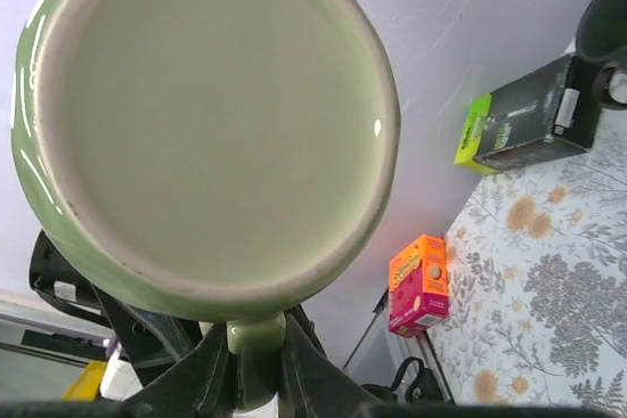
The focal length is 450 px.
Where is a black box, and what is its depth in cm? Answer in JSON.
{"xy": [539, 120], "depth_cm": 49.8}
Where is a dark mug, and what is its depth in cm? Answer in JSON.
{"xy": [602, 29], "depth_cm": 40.5}
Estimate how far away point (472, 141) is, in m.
0.620
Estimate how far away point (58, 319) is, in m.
0.877
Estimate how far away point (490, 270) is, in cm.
58.9
